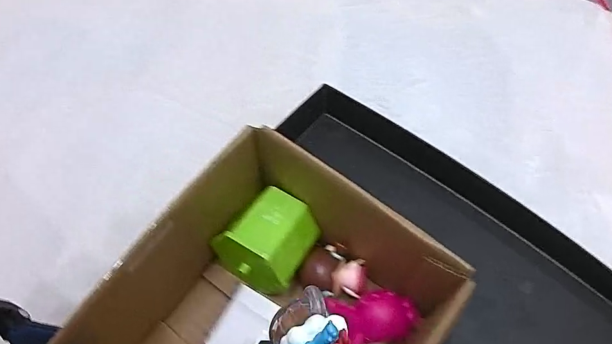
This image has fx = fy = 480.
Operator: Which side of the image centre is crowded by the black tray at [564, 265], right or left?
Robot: right
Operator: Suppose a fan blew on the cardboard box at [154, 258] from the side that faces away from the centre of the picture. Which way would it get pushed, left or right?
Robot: right
